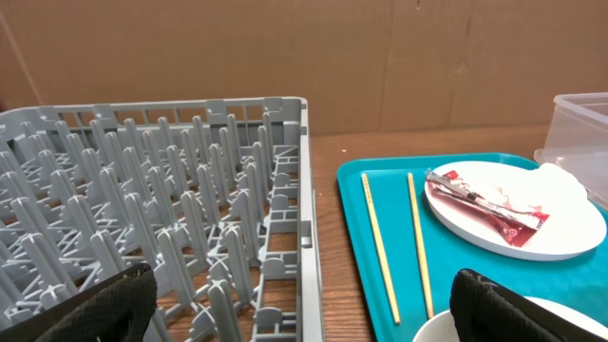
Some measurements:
**For alignment with the small white dish seen at (571, 234), is a left correction of the hand required?**
nope

**State whether the teal tray seen at (568, 281) appears left or right of the gripper. Use a full sentence.**
In this image, the teal tray seen at (568, 281) sits on the gripper's right.

**How far should the end effector advance along its axis to be level with the small white dish seen at (571, 234)? Use a full sentence.**
Counting only the direction the gripper points, the small white dish seen at (571, 234) is ahead of the jaw tips by 20.2 cm.

**How far forward until the jaws are level with the teal tray seen at (568, 281)? Use a full sentence.**
Projected onto the approach axis, the distance from the fingertips to the teal tray seen at (568, 281) comes to 14.5 cm.

